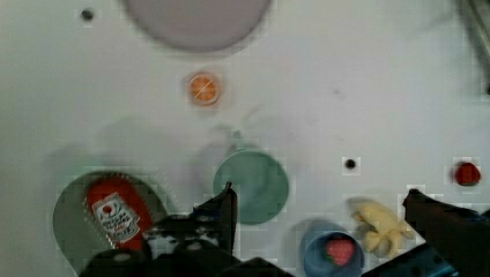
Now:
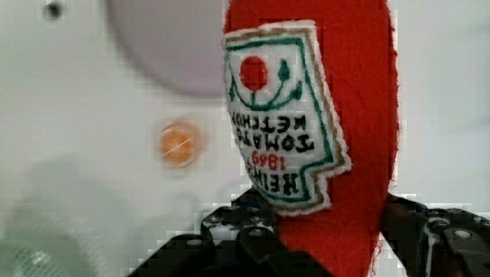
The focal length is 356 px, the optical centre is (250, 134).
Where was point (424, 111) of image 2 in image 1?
[375, 158]
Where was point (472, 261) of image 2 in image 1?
on the gripper
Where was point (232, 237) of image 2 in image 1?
on the gripper
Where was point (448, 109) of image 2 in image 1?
[392, 153]
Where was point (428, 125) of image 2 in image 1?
[380, 168]
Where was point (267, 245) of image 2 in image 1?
on the gripper
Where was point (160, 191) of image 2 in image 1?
hidden
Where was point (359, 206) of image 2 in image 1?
out of view
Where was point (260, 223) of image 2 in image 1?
on the gripper
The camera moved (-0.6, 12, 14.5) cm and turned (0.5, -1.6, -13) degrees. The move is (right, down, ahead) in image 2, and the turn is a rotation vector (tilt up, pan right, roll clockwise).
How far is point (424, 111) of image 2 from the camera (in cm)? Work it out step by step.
Match in image 1: (375, 158)
Lens distortion: small
With the camera's turn undone = (375, 158) rotated by (-0.5, 1.6, 13) degrees = (377, 190)
Disparity in y = 190 - 111 = 79 px
Pixels from centre = 190 - 134 = 56 px
Depth = (focal length × move down - pixels from centre × move ahead) / disparity = (356 × 12 - 56 × 14.5) / 79 = (4272 - 812) / 79 = 3460 / 79 = 43.8 cm
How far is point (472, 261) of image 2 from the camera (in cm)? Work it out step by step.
Match in image 1: it moves with the camera, so can't triangulate
Depth ≈ 8.7 cm
